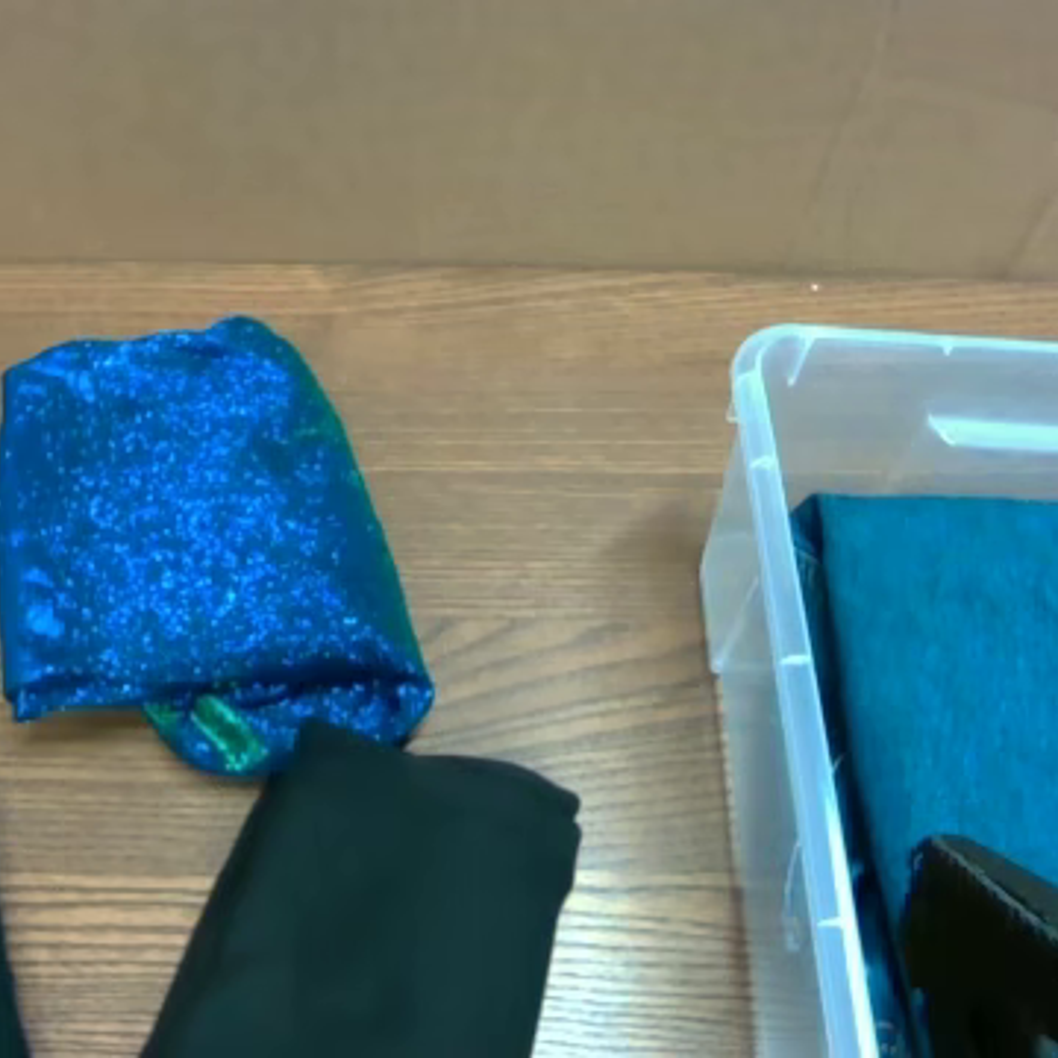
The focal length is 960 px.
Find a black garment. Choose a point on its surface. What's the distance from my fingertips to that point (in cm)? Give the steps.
Where the fingertips would meet: at (434, 869), depth ≈ 9.5 cm
Black garment: at (371, 938), depth ≈ 33.1 cm
Ahead = object depth − fingertip depth = 33.1 − 9.5 = 23.6 cm
Right of the fingertips ≈ -2.4 cm
Down from the fingertips ≈ 10.8 cm
Total distance = √(ahead² + right² + down²) = √(23.6² + (-2.4)² + 10.8²) = 26.1 cm
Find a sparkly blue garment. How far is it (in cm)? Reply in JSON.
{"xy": [201, 606], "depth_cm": 39.7}
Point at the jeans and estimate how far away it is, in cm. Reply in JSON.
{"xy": [1044, 650], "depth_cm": 36.8}
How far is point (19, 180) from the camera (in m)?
0.552
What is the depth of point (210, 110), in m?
0.518
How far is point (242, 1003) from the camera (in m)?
0.320
